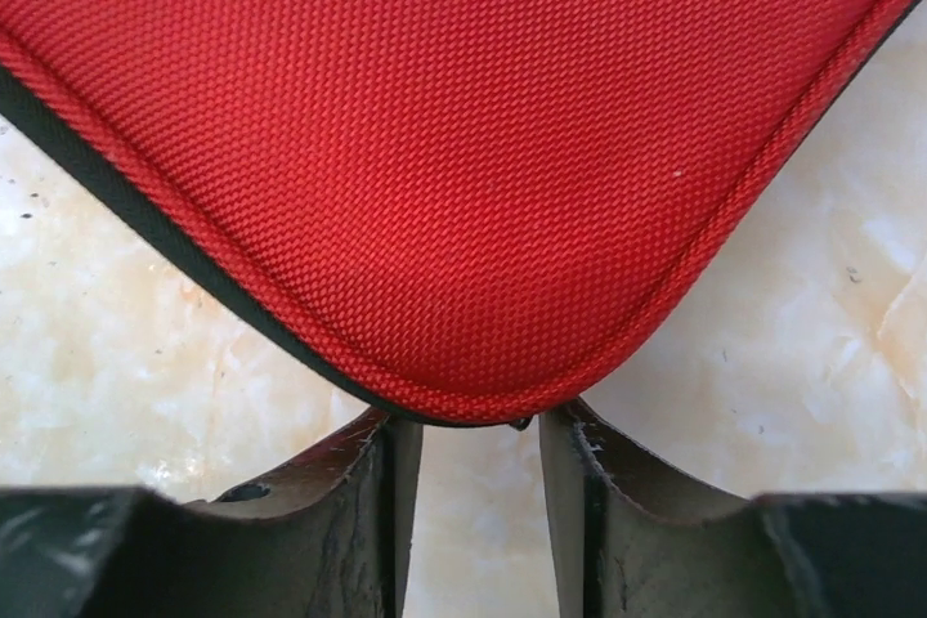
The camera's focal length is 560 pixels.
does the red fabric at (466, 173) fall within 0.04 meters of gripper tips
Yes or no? no
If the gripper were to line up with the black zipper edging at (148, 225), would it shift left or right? left
